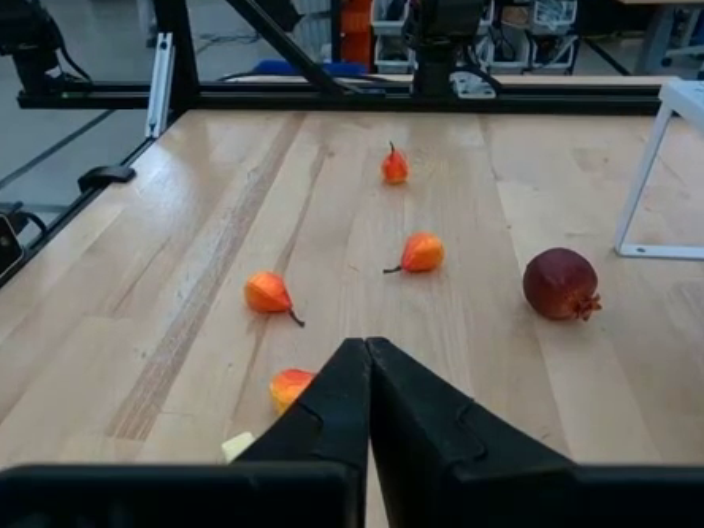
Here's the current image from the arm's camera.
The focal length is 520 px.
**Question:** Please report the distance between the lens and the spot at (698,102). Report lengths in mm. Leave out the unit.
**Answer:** 334

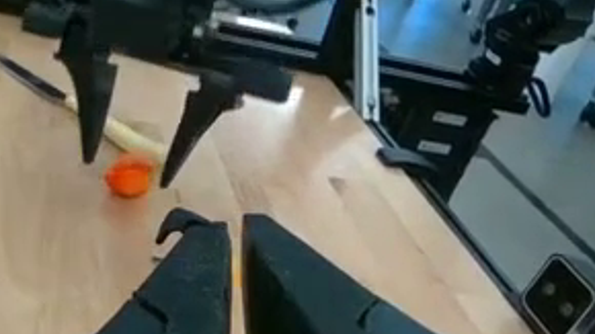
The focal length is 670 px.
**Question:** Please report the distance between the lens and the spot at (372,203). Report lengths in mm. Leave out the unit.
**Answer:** 571

